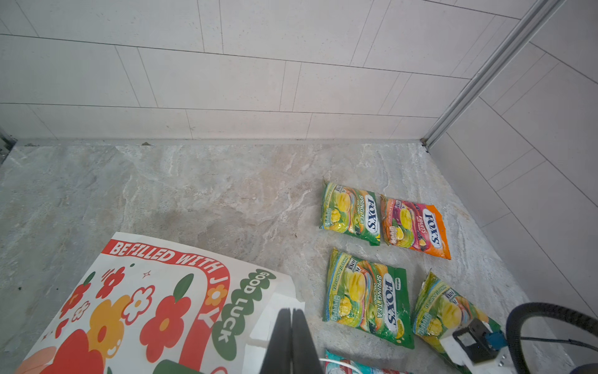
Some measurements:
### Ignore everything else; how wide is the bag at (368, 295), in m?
About 0.166 metres across.

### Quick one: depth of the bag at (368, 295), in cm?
About 38.6 centimetres from the camera.

